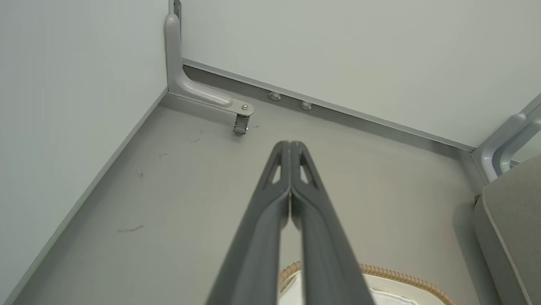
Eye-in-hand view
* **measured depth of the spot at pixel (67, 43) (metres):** 0.29
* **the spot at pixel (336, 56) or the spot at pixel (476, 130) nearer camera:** spot at pixel (336, 56)
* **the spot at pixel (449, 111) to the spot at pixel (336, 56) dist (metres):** 0.37
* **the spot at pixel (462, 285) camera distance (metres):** 0.57
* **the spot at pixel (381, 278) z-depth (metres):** 0.39
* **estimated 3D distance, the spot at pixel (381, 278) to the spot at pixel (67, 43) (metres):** 0.51
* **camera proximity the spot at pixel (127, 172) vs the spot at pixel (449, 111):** spot at pixel (127, 172)
